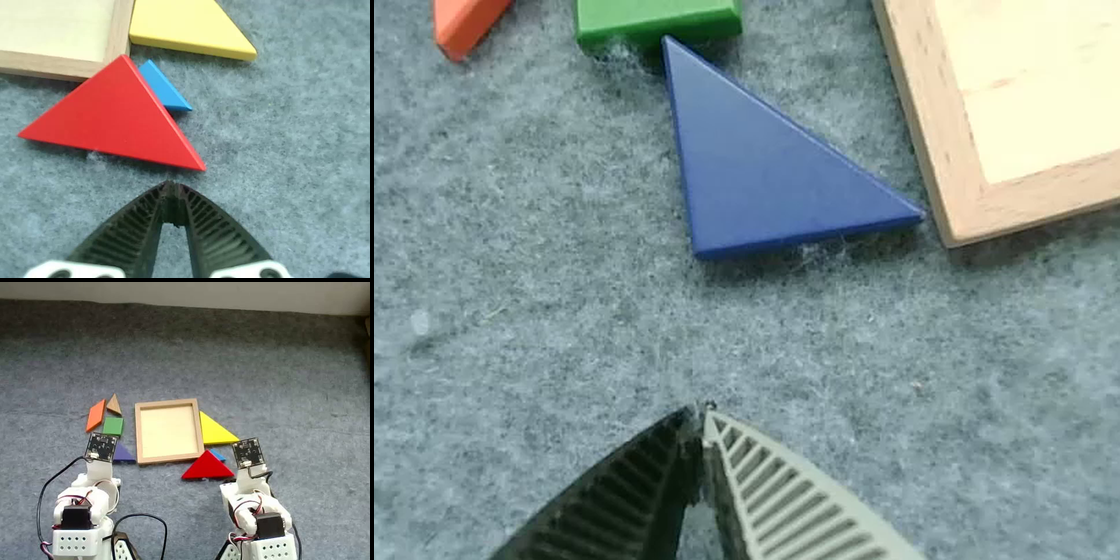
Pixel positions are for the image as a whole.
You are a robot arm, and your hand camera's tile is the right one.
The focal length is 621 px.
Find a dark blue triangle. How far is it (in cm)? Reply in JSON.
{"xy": [764, 173], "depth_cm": 12.6}
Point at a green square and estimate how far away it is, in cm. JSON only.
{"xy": [655, 21], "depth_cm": 13.0}
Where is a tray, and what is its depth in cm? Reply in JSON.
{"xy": [941, 140], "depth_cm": 12.4}
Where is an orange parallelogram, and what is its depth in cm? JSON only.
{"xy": [465, 21], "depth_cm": 13.6}
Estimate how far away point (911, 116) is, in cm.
12.9
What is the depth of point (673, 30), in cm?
13.1
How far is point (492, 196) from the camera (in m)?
0.14
